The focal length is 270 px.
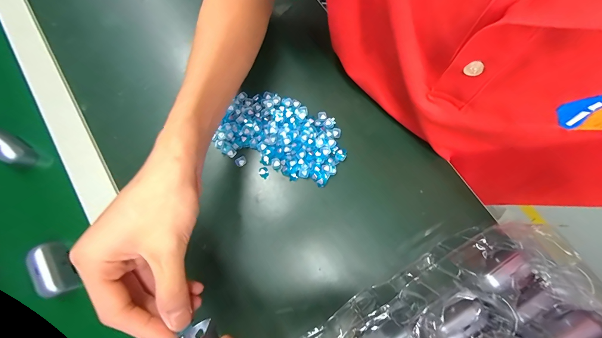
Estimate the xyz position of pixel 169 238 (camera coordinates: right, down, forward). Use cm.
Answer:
(-8.8, 4.7, 17.9)

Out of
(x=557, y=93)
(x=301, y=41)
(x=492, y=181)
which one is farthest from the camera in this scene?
(x=301, y=41)

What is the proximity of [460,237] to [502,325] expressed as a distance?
0.086 m

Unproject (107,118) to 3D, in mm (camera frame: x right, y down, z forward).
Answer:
(-245, -64, 337)

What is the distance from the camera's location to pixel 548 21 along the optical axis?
123 mm

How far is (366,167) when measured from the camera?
0.383 metres

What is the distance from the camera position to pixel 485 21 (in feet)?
0.495

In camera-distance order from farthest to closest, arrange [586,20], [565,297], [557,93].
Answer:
[565,297] → [557,93] → [586,20]

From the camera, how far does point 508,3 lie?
13.7 centimetres

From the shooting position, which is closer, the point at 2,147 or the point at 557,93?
the point at 557,93

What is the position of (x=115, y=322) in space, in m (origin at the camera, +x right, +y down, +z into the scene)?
(-0.119, 0.099, 0.172)

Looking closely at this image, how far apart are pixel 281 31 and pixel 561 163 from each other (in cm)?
34.5

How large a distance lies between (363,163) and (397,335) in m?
0.212

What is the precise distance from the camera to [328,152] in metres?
0.315

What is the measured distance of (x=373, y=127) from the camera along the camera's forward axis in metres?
0.386

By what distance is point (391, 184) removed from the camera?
0.363 metres

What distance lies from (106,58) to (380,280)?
0.445 metres

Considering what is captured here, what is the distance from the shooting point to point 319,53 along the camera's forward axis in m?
0.384

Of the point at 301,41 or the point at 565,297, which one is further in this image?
the point at 301,41

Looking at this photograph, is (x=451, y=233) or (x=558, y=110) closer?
(x=558, y=110)

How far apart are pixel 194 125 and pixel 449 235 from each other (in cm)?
28.6

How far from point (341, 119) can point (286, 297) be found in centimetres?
25.2

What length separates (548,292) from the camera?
0.807ft
